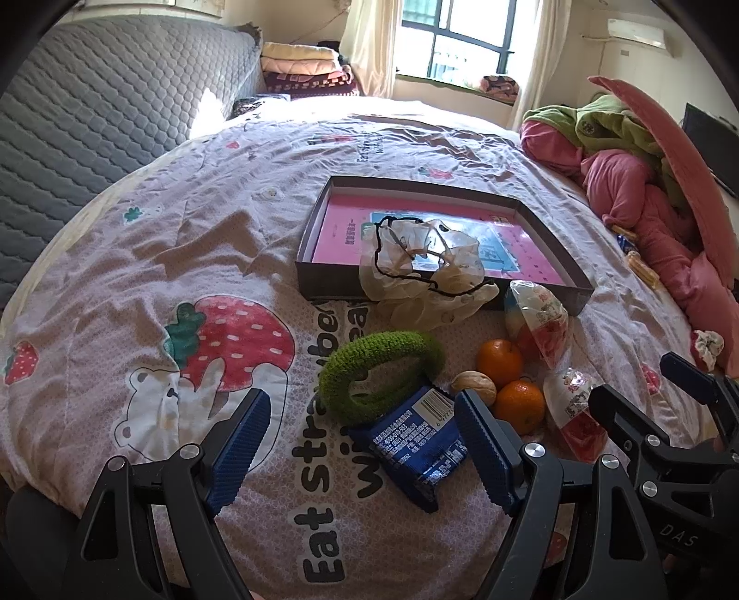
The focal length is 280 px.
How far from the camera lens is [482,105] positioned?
2130 millimetres

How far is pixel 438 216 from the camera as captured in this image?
0.363 m

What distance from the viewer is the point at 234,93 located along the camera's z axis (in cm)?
91.8

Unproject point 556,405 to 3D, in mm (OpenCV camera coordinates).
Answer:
(130, 60, 156)

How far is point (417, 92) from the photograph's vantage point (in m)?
2.090

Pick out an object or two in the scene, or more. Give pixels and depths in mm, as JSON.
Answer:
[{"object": "blue packet", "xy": [416, 448], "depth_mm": 141}, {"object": "box", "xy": [339, 280], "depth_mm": 231}]

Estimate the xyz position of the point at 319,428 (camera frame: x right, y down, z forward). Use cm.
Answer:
(-2.8, 6.8, 16.5)

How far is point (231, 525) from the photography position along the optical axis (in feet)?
0.387

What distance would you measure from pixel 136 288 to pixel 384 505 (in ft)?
0.933

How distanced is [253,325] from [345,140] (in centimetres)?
56.8

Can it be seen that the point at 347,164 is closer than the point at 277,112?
Yes

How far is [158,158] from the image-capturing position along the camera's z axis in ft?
1.799

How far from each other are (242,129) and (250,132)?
0.065 meters

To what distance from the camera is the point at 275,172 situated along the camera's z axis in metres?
0.412

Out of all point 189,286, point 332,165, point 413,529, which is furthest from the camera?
point 332,165

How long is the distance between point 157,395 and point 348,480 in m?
0.148

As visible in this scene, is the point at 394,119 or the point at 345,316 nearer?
the point at 345,316

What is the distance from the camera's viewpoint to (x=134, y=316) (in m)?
0.189
